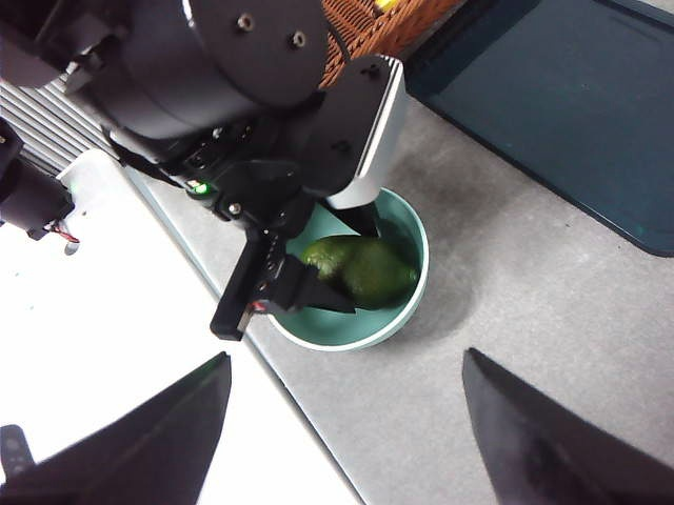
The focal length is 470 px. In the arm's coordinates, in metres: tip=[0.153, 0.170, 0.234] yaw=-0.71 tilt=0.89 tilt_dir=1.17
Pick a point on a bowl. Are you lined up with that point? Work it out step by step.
Bowl: pixel (314, 328)
Going straight down, the gripper lands at: (463, 439)
Gap right in the picture ≈ -0.090 m
Gap up in the picture ≈ 0.071 m
Picture right, in the arm's axes = (cos(yaw), sin(yaw)) = (cos(-0.71), sin(-0.71)) = (0.758, -0.652)
Picture up, in the arm's axes = (-sin(yaw), cos(yaw)) = (0.652, 0.758)
Move = gap right · picture right + gap up · picture up = -0.090 · (0.758, -0.652) + 0.071 · (0.652, 0.758) = (-0.022, 0.112) m
Target = tip + move = (0.153, 0.170) + (-0.022, 0.112) = (0.131, 0.282) m
Distance to move = √((-0.022)² + 0.112²) = 0.114 m
Lined up (within 0.02 m)? 0.114 ≥ 0.02, so no
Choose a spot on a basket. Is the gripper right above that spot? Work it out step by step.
Basket: pixel (369, 31)
Going straight down, the gripper lands at: (463, 439)
Gap right in the picture ≈ -0.031 m
Gap up in the picture ≈ 0.291 m
Picture right, in the arm's axes = (cos(yaw), sin(yaw)) = (cos(-0.71), sin(-0.71)) = (0.758, -0.652)
Picture up, in the arm's axes = (-sin(yaw), cos(yaw)) = (0.652, 0.758)
Move = gap right · picture right + gap up · picture up = -0.031 · (0.758, -0.652) + 0.291 · (0.652, 0.758) = (0.166, 0.241) m
Target = tip + move = (0.153, 0.170) + (0.166, 0.241) = (0.319, 0.411) m
Distance to move = √(0.166² + 0.241²) = 0.293 m
Lined up (within 0.02 m)? 0.293 ≥ 0.02, so no
